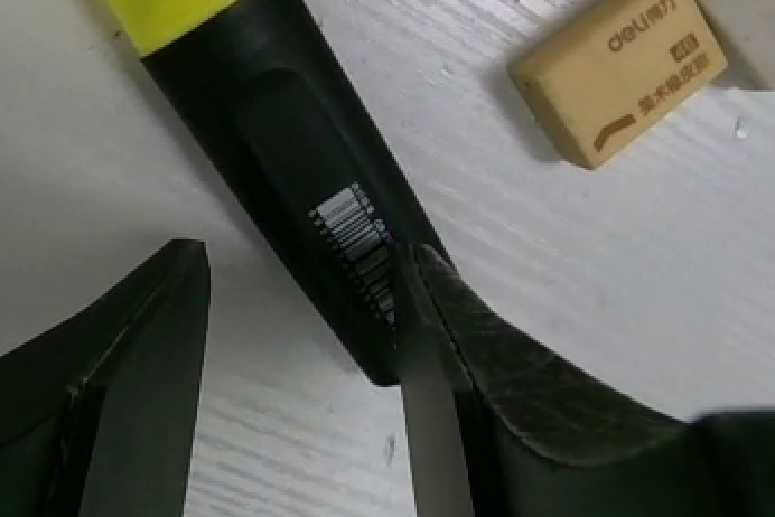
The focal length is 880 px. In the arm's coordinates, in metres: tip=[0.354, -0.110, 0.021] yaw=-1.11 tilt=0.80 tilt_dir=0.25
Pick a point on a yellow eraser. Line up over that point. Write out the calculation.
Yellow eraser: at (641, 52)
Going straight down, the gripper lands at: (296, 260)
Gap right in the picture: about 0.062 m
Gap up in the picture: about 0.035 m
Picture right, in the arm's axes = (cos(yaw), sin(yaw)) = (cos(-1.11), sin(-1.11)) = (0.445, -0.896)
Picture up, in the arm's axes = (-sin(yaw), cos(yaw)) = (0.896, 0.445)
Move = gap right * picture right + gap up * picture up = 0.062 * (0.445, -0.896) + 0.035 * (0.896, 0.445) = (0.059, -0.040) m
Goal = tip + move = (0.354, -0.110) + (0.059, -0.040) = (0.413, -0.150) m
Length of the move = sqrt(0.059^2 + (-0.040)^2) = 0.071 m
Already lined up (within 0.02 m)? 0.071 >= 0.02, so no
